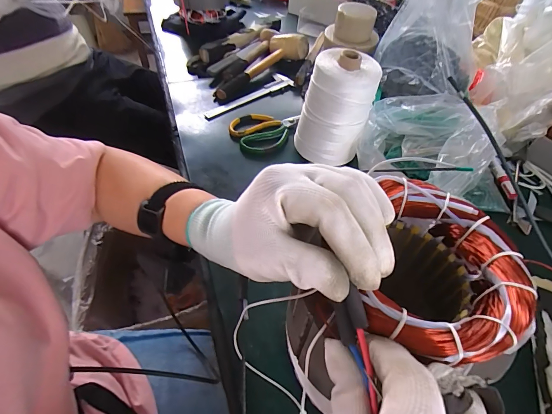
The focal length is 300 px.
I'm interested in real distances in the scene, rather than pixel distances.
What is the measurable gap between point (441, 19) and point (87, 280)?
2.876 ft

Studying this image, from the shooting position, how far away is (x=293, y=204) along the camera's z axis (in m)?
0.18

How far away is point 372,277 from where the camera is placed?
15.7 cm

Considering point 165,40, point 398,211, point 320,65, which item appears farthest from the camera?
point 165,40

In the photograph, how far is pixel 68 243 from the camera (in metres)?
0.69

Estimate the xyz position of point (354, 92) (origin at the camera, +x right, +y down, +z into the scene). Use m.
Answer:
(0.110, -0.161, 0.424)

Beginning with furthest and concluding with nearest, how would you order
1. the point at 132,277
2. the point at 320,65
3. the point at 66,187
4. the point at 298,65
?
the point at 132,277 > the point at 298,65 > the point at 320,65 > the point at 66,187

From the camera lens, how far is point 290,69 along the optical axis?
0.72 m

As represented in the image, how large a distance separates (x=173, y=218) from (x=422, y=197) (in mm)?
210

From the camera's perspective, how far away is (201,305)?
2.165 ft

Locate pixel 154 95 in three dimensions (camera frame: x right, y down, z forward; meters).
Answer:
(-0.403, -0.369, 1.001)

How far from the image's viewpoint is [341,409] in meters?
0.16

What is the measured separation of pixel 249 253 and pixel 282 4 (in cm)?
111.8

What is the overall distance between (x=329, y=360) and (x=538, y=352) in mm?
309

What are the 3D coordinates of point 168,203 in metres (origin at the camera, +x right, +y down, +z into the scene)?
(-0.100, -0.003, 0.282)

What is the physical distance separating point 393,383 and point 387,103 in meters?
0.47

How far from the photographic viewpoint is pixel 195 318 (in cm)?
65.7

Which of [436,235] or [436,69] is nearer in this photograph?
[436,235]

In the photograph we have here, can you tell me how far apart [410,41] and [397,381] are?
0.67 metres

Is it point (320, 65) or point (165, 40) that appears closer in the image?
point (320, 65)

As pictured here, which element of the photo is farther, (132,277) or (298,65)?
(132,277)

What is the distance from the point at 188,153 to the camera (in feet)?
1.77

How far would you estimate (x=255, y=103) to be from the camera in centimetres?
65.0
